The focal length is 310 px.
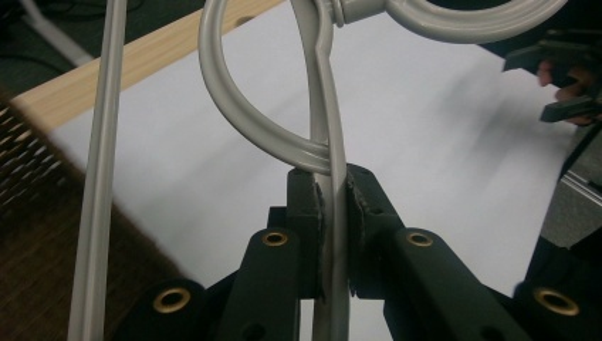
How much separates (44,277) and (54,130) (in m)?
0.169

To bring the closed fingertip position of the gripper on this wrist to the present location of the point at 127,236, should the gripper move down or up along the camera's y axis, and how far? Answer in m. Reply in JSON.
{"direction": "down", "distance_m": 0.054}

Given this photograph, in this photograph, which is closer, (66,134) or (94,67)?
(66,134)

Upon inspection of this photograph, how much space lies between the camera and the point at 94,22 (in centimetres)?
145.5

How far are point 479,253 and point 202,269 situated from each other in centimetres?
29.9

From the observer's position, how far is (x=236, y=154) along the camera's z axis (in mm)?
364

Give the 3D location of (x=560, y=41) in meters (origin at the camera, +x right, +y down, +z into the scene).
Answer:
(0.312, -0.155, 0.369)

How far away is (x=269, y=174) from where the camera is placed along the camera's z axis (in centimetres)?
35.7

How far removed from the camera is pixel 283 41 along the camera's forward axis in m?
0.480

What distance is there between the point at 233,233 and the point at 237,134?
127 millimetres

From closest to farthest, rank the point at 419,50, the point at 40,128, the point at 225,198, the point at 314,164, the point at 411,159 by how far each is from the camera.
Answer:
1. the point at 314,164
2. the point at 40,128
3. the point at 225,198
4. the point at 411,159
5. the point at 419,50

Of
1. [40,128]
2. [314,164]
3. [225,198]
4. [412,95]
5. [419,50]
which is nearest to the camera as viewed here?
[314,164]

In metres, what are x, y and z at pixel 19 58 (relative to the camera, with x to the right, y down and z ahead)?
(-1.190, -0.472, 1.293)

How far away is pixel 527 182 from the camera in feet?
1.341

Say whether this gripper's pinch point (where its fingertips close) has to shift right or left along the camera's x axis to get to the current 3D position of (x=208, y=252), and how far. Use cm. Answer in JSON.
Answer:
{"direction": "left", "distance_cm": 10.1}

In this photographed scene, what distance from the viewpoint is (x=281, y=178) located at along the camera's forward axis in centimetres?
35.7

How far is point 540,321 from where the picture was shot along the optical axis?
0.052 meters

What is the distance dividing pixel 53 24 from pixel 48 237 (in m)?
1.603

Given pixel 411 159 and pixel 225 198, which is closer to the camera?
pixel 225 198

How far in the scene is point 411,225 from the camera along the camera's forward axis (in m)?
0.351

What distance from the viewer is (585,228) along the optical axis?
3.799 ft

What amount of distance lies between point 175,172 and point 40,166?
0.381ft

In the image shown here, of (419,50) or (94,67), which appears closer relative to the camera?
(94,67)

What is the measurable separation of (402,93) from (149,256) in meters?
0.394

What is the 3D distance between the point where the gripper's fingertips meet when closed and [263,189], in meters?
0.238

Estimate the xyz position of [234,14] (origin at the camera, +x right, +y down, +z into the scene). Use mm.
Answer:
(-113, -266, 525)

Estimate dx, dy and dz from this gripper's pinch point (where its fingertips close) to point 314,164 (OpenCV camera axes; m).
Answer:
(-0.005, -0.010, -0.010)
